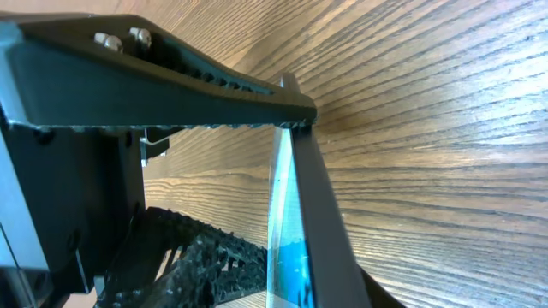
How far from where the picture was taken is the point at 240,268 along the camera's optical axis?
123 millimetres

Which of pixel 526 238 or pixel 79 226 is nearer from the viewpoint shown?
pixel 79 226

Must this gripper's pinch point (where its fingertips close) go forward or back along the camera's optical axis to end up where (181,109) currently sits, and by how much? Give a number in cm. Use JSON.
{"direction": "back", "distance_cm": 2.3}

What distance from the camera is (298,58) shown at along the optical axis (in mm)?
236

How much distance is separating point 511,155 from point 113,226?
0.644 ft

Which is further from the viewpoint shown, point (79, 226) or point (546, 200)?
point (546, 200)

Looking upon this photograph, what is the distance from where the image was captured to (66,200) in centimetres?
8.3

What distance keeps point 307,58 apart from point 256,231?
174 millimetres

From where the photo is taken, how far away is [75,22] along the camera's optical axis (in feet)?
0.221

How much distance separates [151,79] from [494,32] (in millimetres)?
169

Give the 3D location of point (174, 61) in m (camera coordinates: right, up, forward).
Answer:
(-0.035, 0.033, 0.098)

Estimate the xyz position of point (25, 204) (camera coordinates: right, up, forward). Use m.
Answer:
(-0.062, -0.013, 0.069)

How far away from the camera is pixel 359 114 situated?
0.198 meters

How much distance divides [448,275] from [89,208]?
0.188 meters

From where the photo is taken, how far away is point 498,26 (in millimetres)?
141

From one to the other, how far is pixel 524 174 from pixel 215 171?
10.90 inches

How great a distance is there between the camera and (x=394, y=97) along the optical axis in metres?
0.181

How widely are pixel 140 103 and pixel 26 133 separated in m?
0.028

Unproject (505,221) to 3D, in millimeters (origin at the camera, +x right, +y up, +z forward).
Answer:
(122, -36, 143)

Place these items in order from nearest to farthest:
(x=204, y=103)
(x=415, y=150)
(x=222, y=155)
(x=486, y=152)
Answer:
(x=204, y=103) < (x=486, y=152) < (x=415, y=150) < (x=222, y=155)

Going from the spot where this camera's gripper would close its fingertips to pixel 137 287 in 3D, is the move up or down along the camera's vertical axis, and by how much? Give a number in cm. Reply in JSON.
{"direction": "down", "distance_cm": 2.0}

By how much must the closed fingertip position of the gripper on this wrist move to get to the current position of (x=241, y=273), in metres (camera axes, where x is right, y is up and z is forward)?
(-0.013, -0.018, 0.026)

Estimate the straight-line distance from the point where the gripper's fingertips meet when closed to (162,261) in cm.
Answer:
6.0

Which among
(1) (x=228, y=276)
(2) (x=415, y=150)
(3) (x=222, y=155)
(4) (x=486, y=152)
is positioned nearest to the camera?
(1) (x=228, y=276)

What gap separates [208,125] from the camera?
0.076 metres

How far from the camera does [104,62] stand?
61 mm

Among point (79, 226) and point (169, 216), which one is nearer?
point (79, 226)
